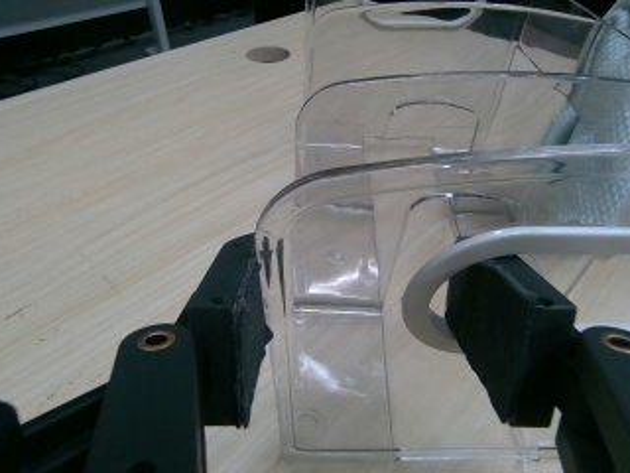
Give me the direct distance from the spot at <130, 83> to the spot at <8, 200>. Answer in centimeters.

18.4 cm

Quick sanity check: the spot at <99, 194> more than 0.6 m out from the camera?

no

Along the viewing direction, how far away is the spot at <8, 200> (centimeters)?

Depth: 29.5 cm.

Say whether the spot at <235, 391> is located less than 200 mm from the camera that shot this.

yes

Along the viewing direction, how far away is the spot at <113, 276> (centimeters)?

Roughly 24.7 cm from the viewpoint.

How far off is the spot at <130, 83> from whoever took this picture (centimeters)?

Looks like 42.6 cm.

